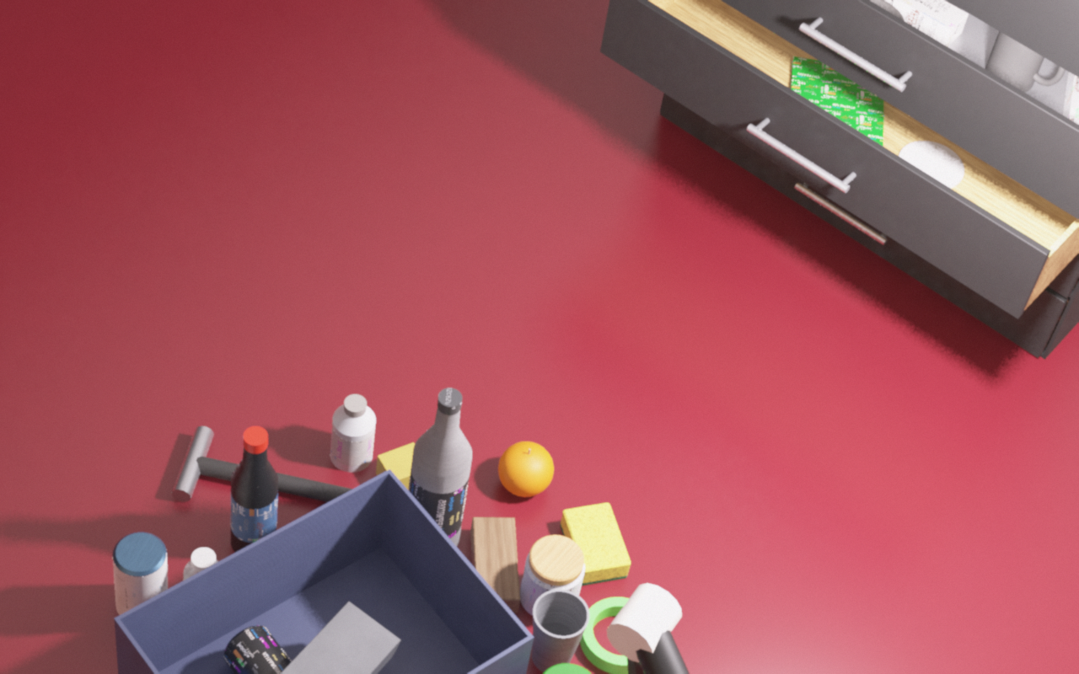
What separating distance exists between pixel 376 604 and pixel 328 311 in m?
0.507

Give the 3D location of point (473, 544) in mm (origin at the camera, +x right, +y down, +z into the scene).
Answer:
(-88, 276, 2751)

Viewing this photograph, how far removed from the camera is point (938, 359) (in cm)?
309.5

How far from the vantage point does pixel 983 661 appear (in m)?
2.758

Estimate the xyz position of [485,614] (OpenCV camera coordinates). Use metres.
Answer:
(-0.067, 0.345, 2.574)

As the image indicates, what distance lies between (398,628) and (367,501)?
0.175 meters

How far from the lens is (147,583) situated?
256.7 cm

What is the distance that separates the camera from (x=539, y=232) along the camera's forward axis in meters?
3.166

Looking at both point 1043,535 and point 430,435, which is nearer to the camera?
point 430,435

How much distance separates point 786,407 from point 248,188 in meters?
0.880

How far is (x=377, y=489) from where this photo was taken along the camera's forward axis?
264.0 centimetres

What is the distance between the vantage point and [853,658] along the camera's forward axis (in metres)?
2.737

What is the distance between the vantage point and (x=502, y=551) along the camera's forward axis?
2740mm

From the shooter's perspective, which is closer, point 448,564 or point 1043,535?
point 448,564

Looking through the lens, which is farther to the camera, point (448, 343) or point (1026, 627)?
point (448, 343)

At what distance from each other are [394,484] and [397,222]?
24.63 inches

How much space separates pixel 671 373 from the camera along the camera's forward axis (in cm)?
301.6
